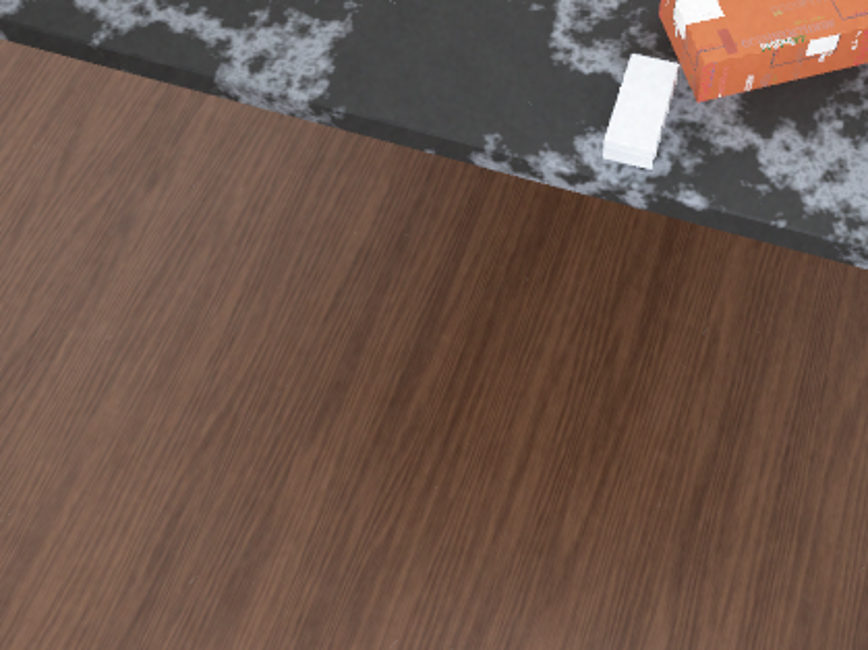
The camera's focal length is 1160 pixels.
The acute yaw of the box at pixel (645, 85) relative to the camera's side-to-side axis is 71°.
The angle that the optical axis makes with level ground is 63°.
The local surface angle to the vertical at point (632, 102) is 90°.
